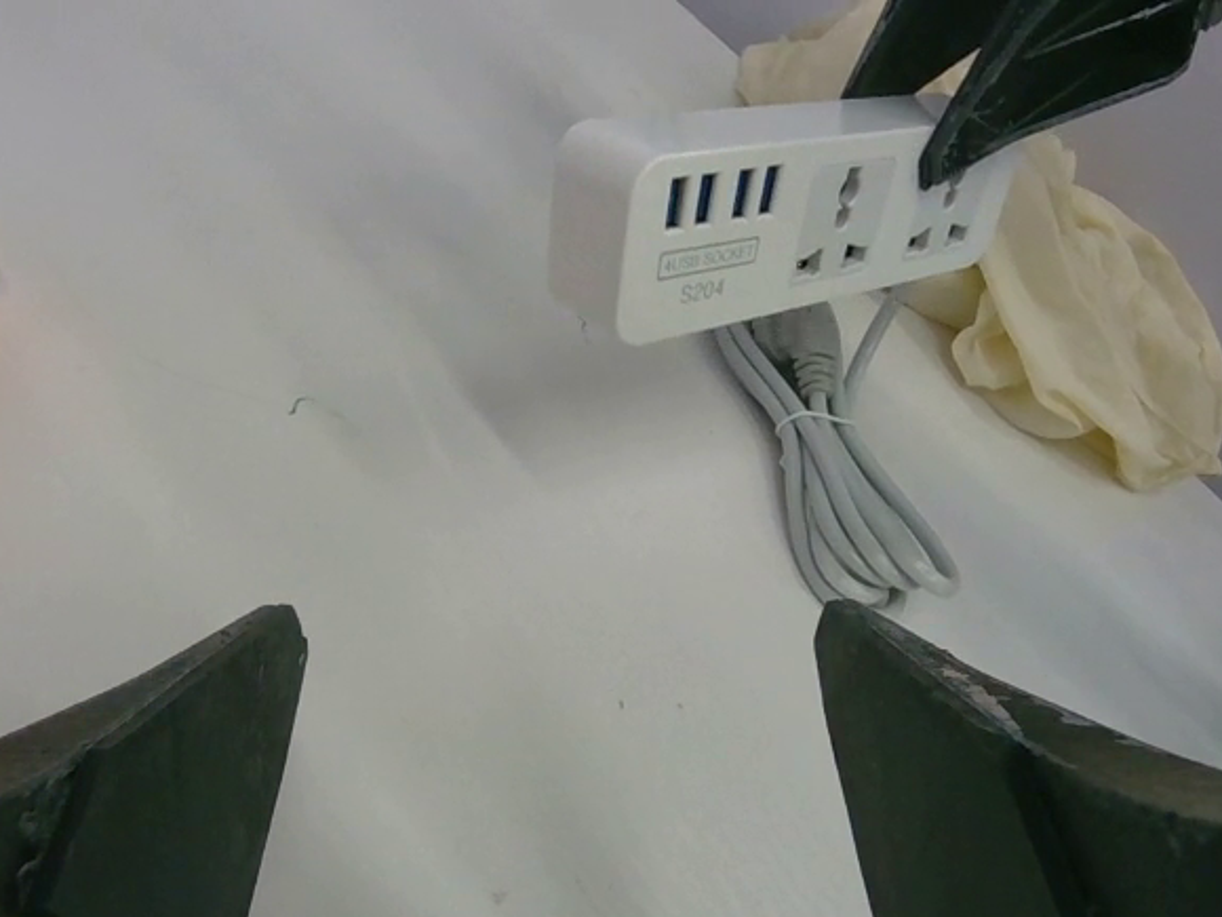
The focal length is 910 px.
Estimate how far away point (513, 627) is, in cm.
27.0
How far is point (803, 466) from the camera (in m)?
0.382
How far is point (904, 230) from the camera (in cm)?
27.1
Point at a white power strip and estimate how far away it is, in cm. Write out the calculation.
Location: (734, 211)
Edges: (772, 105), (789, 307)
Apparent span = √((789 - 772)² + (307 - 105)²) = 203 px
Real span ≈ 5.3 cm
Distance = focal length × real span / apparent span = 910 × 5.3 / 203 = 23.8 cm
